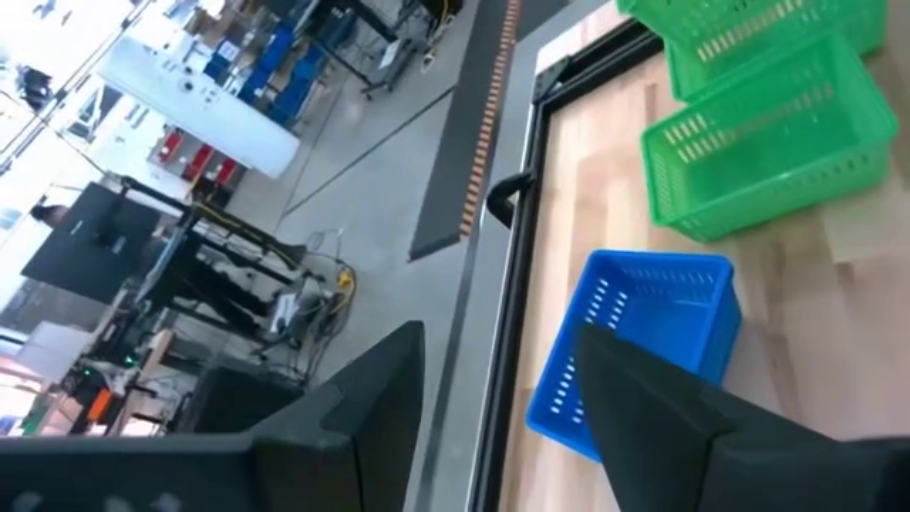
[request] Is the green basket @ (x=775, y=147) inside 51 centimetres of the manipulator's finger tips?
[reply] Yes.
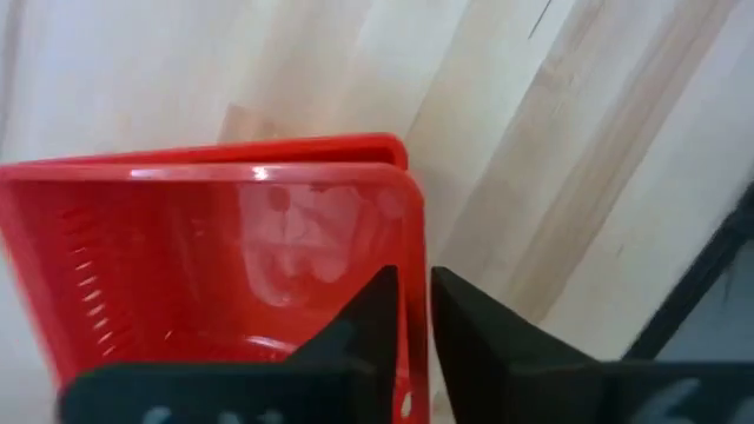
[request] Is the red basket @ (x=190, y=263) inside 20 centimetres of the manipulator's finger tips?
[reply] Yes.
